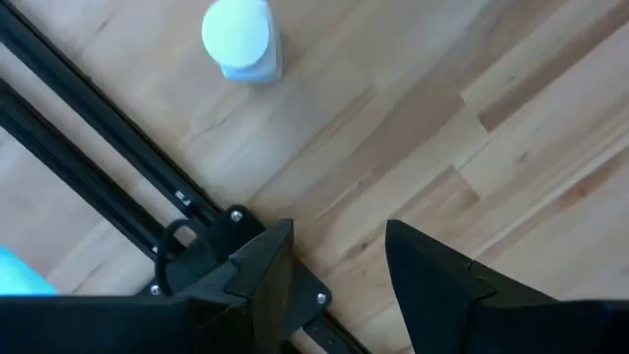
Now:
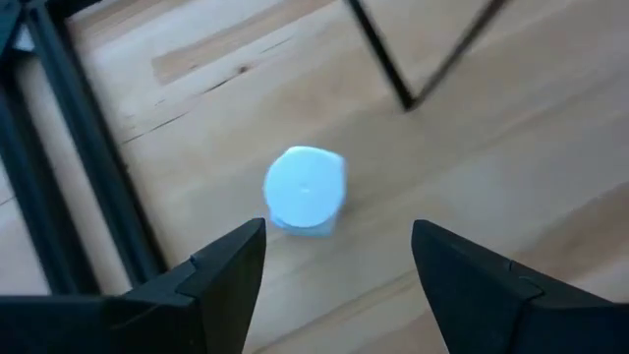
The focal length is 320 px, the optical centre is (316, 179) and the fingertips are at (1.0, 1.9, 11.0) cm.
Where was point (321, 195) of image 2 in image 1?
[252, 27]
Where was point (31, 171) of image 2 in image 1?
[8, 106]
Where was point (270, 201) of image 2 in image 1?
[214, 53]
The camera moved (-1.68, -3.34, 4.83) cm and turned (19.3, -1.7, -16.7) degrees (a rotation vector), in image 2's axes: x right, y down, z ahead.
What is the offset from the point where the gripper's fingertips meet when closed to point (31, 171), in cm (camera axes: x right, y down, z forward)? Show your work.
In image 1: (8, 106)
Lens distortion: small, but the point shifts too little to triangulate reliably
Estimated depth ≈ 24.3 cm
Right of the camera ≈ -22.0 cm
Down from the camera ≈ -0.6 cm
Offset = (right, down, depth) - fingertips = (-22.0, -0.6, 24.3) - (1.0, 1.9, 11.0) = (-23.0, -2.5, 13.3) cm
Would closing now pinch that exact spot? no
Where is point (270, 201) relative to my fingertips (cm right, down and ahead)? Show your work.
In image 1: (214, 53)
Lens distortion: small
With the camera's turn undone = (214, 53) rotated by (-19.3, 1.7, 16.7) degrees = (254, 146)
Parallax in y = 146 - 201 = -55 px
Pixels from centre = 146 - 179 = -33 px
Depth = (focal length · move down - pixels from centre · move ahead) / parallax = (320 · (-3.34) - (-33) · 4.83) / (-55) = (-1068.8 - (-159.39)) / (-55) = -909.41 / (-55) = 16.5 cm
Right of the camera = (x - centre x) · depth / focal length = (270 - 316) · 16.5 / 320 = -2.4 cm
Down from the camera = (y - centre y) · depth / focal length = (201 - 179) · 16.5 / 320 = 1.1 cm
Offset = (right, down, depth) - fingertips = (-2.4, 1.1, 16.5) - (1.0, 1.9, 11.0) = (-3.4, -0.8, 5.5) cm
Would closing now pinch that exact spot? no
